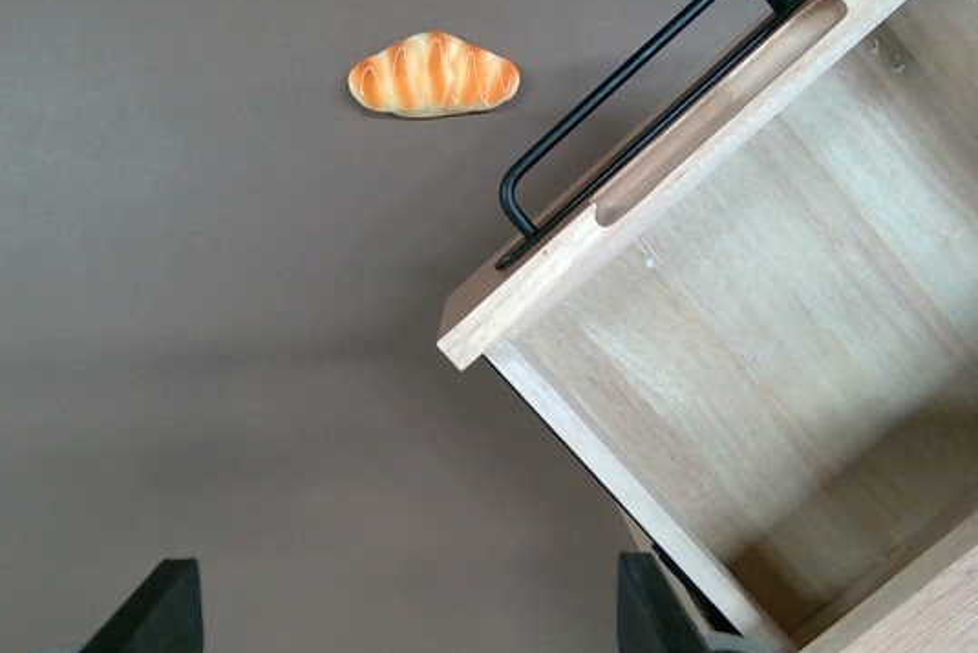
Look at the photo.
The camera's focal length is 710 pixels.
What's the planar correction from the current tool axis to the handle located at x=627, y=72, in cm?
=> 9.2 centimeters to the right, then 13.1 centimeters up
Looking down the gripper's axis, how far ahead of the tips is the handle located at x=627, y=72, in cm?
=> 18.5 centimeters
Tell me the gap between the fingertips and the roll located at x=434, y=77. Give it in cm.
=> 44.6 centimeters
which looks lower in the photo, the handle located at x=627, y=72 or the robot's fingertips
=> the robot's fingertips
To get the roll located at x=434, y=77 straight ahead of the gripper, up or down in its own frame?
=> up
